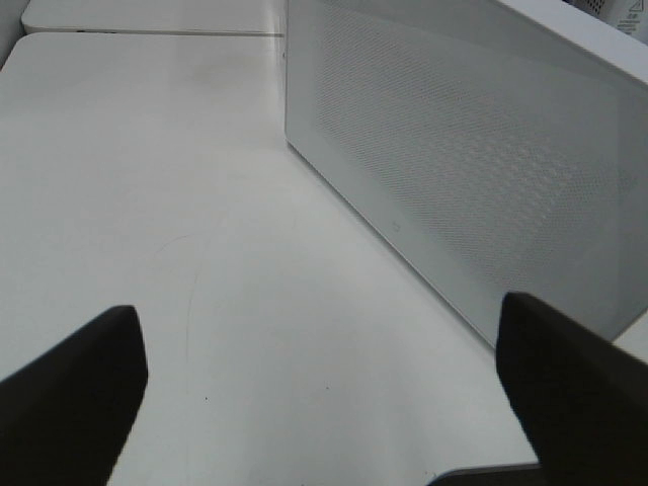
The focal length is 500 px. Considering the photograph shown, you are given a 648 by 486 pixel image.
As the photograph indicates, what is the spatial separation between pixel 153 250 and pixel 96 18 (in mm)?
441

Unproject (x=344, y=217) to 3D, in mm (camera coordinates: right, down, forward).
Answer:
(23, -4, 503)

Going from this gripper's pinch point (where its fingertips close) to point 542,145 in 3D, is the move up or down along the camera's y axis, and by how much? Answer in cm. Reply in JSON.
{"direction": "up", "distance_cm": 7.5}

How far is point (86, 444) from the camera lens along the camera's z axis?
0.095m

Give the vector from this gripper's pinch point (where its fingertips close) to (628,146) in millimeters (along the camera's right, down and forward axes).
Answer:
(151, -69, 128)

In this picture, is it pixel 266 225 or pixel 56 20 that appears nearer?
pixel 266 225

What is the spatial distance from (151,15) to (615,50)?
0.661 meters

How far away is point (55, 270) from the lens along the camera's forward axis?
0.442 meters

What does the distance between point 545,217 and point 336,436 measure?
0.211 metres

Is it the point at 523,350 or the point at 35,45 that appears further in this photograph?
the point at 35,45

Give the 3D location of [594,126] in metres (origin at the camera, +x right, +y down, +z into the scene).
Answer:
(0.140, -0.049, 0.259)

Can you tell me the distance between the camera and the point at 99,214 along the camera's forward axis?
0.487 metres

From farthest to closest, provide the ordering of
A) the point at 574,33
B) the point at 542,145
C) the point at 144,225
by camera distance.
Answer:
the point at 144,225 > the point at 542,145 > the point at 574,33

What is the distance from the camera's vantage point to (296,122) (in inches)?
20.58

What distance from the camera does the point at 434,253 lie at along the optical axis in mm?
422

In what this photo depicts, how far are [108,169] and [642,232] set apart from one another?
0.476 metres

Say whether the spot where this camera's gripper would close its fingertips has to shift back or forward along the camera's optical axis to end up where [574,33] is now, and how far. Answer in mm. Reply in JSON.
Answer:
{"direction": "forward", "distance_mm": 135}

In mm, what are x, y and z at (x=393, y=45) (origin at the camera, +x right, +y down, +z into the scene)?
(50, -125, 356)

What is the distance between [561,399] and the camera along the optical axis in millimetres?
96

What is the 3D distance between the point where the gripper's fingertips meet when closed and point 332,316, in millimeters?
312

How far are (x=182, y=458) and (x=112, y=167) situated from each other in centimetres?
31.1

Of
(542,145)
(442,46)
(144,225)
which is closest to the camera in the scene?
(542,145)

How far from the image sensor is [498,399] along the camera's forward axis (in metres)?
0.391

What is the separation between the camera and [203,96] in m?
0.619

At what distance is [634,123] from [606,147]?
0.019 metres

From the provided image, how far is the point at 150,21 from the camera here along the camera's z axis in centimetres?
72.4

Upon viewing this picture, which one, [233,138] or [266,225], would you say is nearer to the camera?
[266,225]
